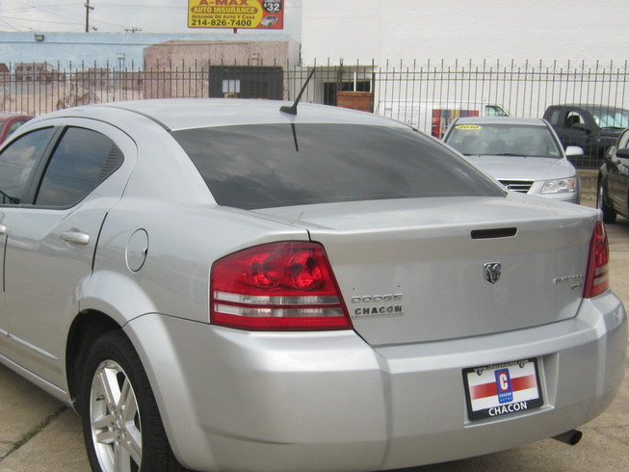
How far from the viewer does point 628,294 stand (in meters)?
8.39

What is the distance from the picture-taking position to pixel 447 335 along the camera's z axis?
3101mm

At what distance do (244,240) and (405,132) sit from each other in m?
1.69

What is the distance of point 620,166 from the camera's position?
1287 cm

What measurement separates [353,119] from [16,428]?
220cm

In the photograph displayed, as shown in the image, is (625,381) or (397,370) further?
(625,381)

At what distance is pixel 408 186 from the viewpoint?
3.75 m

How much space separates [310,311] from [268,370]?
24 cm

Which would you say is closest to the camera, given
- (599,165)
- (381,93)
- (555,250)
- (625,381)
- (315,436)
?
(315,436)

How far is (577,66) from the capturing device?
113ft

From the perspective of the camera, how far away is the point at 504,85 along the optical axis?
95.3ft

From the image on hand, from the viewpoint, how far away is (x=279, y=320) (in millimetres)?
2895

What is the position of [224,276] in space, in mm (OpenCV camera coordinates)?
(-286, 131, 2927)

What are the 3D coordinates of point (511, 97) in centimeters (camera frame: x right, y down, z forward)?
(612, -431, 2938)

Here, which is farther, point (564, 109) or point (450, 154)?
point (564, 109)

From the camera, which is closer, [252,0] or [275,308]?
[275,308]

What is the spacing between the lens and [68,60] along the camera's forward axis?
123 feet

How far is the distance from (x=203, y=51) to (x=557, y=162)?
90.2 ft

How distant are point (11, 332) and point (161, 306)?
1.53 meters

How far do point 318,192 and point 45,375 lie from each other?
1525 mm

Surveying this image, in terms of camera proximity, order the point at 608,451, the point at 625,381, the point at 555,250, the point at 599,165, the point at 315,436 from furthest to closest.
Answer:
1. the point at 599,165
2. the point at 625,381
3. the point at 608,451
4. the point at 555,250
5. the point at 315,436

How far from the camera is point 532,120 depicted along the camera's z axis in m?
13.2

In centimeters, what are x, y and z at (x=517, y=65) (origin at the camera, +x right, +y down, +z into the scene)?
(723, -609, 3359)
